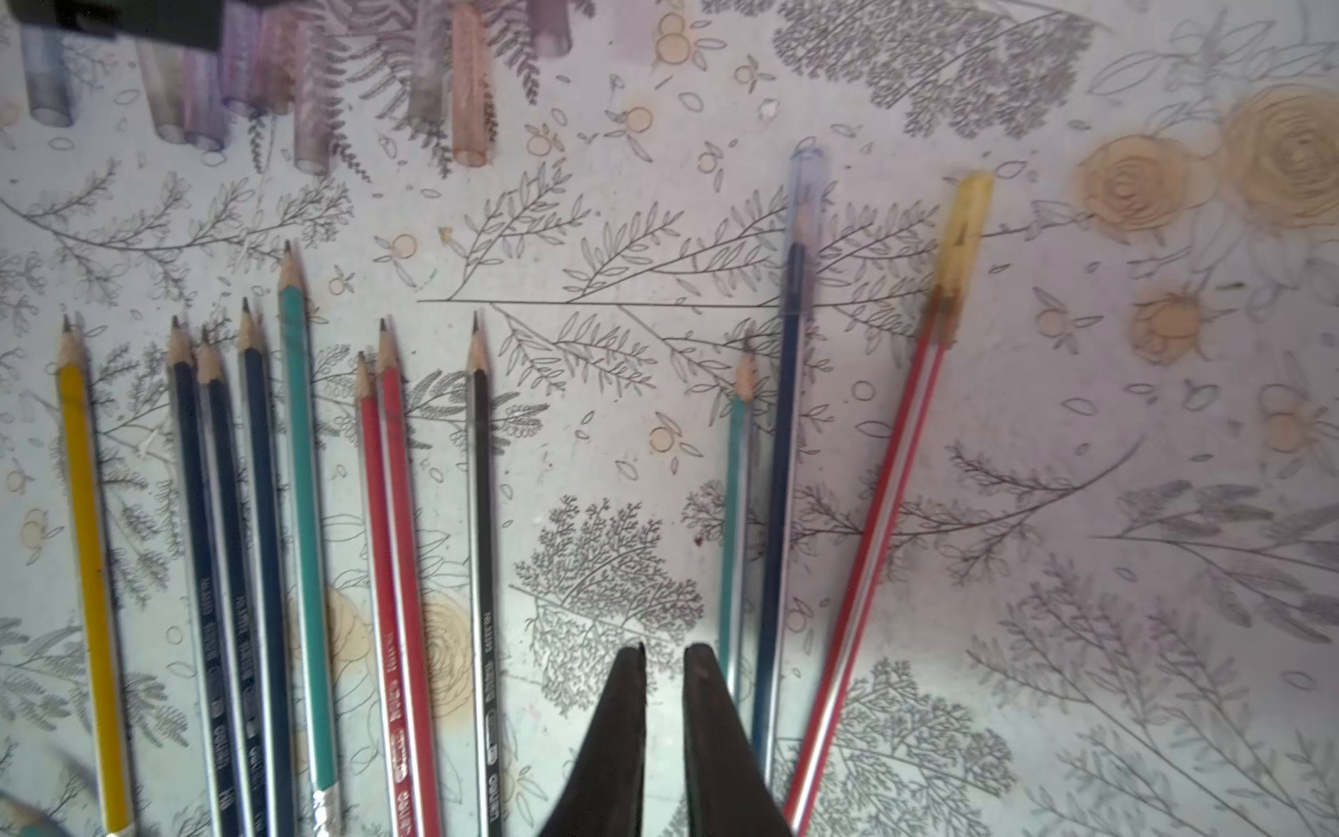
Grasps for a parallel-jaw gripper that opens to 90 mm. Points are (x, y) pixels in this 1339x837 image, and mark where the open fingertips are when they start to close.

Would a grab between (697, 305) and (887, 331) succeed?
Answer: Yes

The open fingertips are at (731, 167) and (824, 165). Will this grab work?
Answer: No

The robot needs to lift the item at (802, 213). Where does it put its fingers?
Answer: [[739, 372], [838, 382]]

